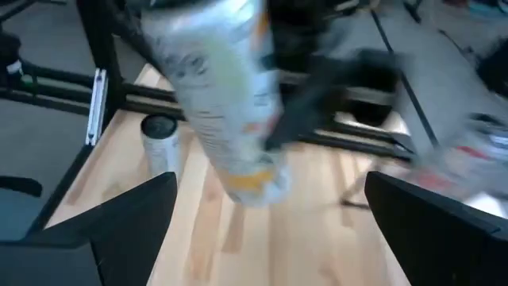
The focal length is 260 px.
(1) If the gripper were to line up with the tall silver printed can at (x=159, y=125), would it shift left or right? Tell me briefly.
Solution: From what I can see, left.
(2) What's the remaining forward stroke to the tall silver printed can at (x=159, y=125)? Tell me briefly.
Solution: 27.9 centimeters.
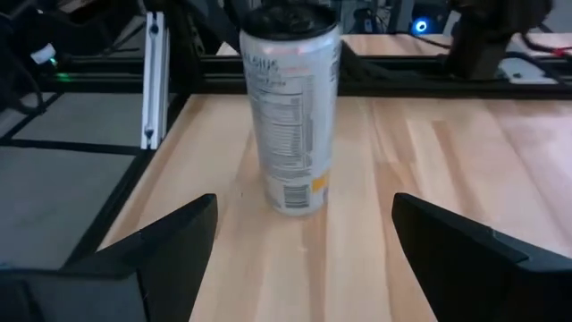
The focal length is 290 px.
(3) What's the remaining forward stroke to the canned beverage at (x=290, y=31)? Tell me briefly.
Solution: 6.7 centimeters.
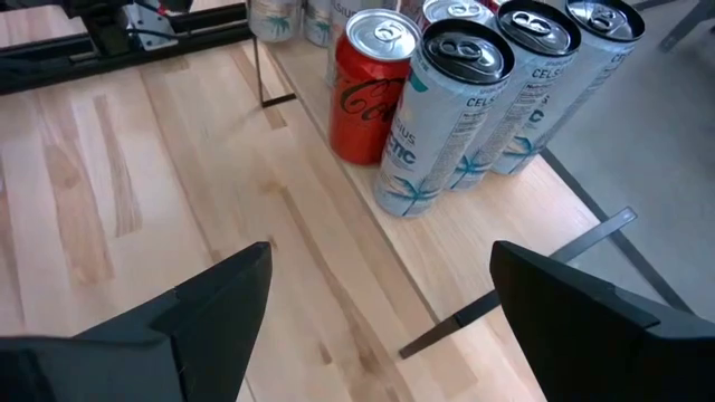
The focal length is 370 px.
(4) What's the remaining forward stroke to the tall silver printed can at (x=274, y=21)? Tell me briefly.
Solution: 31.1 centimeters.
